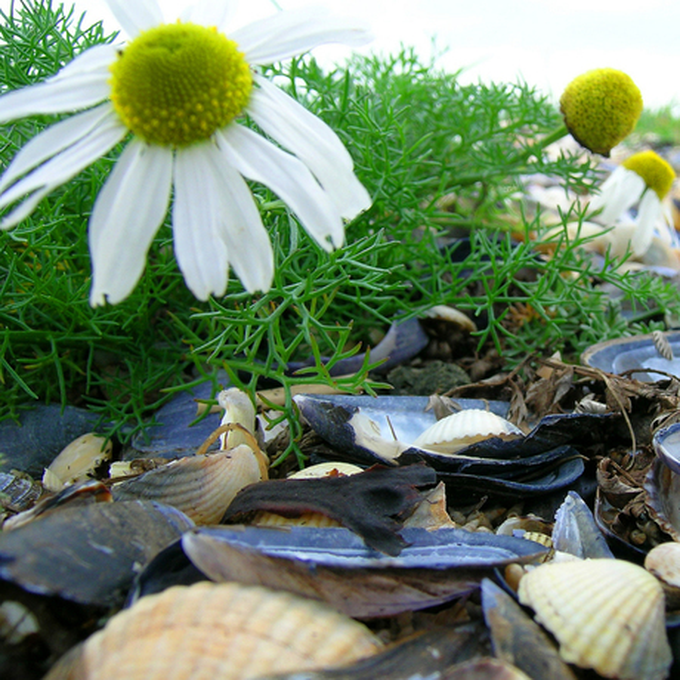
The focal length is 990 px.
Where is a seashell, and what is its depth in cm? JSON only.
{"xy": [357, 563], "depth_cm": 15.1}
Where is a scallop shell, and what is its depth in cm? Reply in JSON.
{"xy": [195, 482], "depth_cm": 17.5}
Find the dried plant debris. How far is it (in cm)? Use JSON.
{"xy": [345, 501], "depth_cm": 17.0}
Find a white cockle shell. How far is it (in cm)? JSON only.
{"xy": [466, 430], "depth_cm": 19.6}
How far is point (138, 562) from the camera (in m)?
0.150
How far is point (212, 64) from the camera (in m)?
0.153
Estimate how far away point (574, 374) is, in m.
0.228
